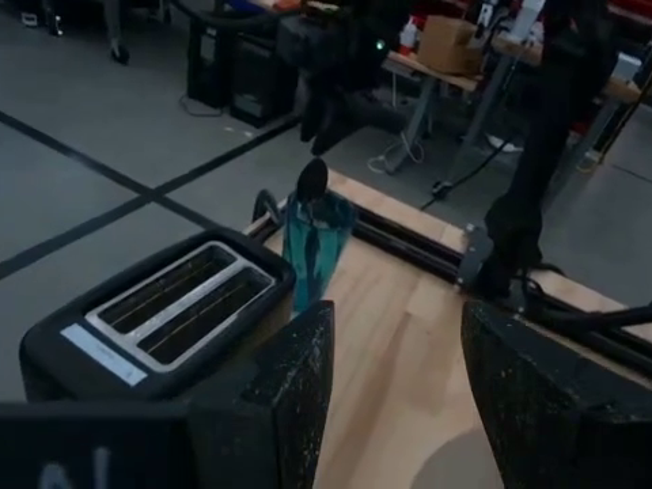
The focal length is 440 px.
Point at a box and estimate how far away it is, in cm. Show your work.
Location: (446, 53)
Edges: (420, 40), (481, 51)
Apparent span = √((481 - 420)² + (51 - 40)²) = 62 px
Actual span ≈ 35.4 cm
Depth = focal length · actual span / apparent span = 440 · 35.4 / 62 = 251.2 cm
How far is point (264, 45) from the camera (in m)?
2.749
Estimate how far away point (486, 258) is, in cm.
73.7
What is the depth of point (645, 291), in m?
2.570
